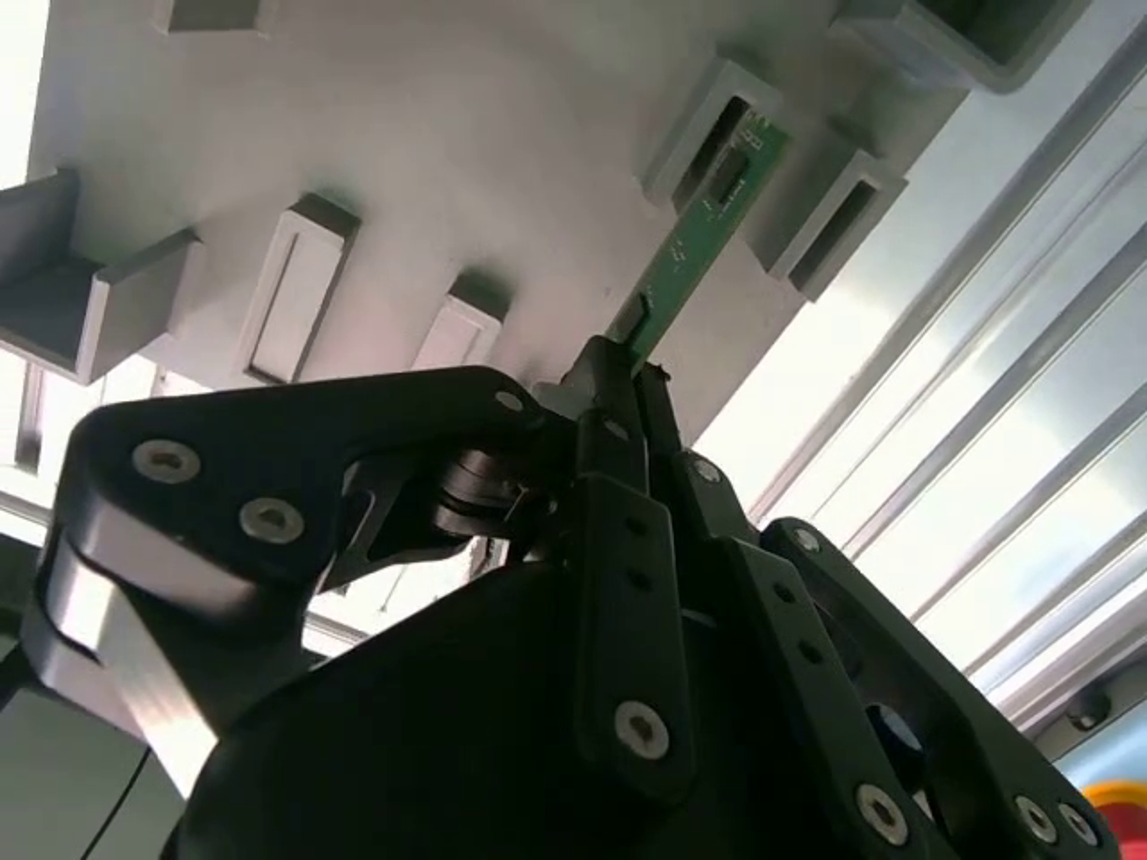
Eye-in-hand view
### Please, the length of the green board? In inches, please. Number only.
2.1

